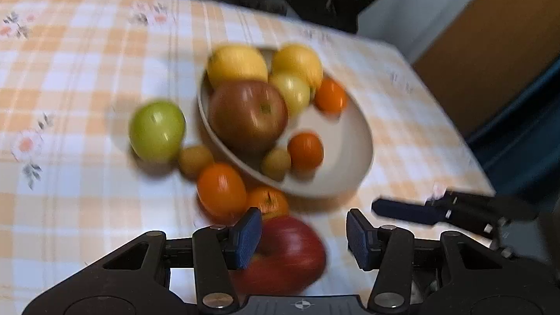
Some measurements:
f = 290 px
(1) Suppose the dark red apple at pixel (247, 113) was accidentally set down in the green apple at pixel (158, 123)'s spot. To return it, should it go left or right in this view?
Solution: Right
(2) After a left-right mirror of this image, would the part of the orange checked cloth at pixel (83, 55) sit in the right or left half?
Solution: Right
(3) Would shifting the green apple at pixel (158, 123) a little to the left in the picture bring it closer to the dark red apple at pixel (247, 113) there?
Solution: No
